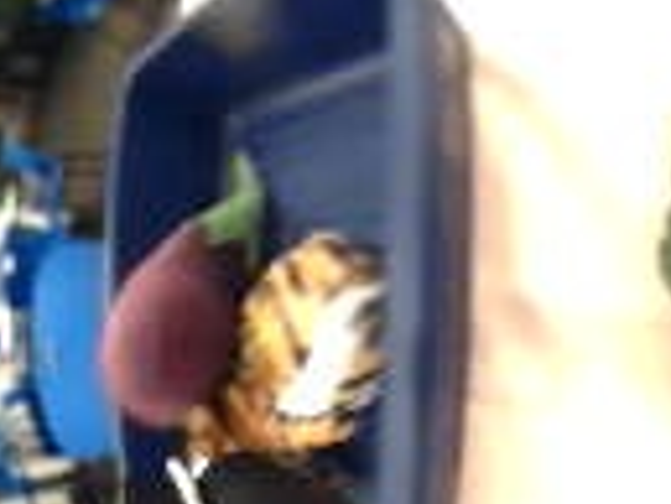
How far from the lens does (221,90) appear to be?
30.9 cm

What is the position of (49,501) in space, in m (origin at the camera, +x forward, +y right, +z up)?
(2.205, -2.143, -1.852)

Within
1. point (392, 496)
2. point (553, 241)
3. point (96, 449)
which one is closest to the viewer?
point (392, 496)

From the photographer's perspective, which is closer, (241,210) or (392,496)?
(392,496)

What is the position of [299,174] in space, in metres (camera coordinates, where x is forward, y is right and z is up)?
(0.298, -0.026, 0.059)

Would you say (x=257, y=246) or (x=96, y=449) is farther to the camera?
(x=96, y=449)

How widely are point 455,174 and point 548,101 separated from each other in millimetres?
65

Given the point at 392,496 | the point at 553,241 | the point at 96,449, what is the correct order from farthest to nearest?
the point at 96,449 → the point at 553,241 → the point at 392,496

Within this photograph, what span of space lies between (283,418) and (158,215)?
0.19 metres

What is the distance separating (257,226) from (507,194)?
18.0cm

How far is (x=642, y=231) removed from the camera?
16.2 centimetres

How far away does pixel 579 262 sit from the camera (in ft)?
0.58

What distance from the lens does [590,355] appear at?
0.561 feet

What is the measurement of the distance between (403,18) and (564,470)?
0.22 m

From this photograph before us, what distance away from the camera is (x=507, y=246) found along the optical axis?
20.0 centimetres

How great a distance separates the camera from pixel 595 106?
0.18m

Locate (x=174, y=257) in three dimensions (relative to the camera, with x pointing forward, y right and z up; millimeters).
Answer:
(242, -101, -2)

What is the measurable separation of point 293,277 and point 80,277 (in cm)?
67.3

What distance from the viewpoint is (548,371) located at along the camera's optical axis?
18.2 centimetres

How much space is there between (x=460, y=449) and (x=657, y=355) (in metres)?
0.11

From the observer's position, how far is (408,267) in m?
0.14

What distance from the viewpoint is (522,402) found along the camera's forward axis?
0.19 metres

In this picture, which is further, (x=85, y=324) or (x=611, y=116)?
(x=85, y=324)
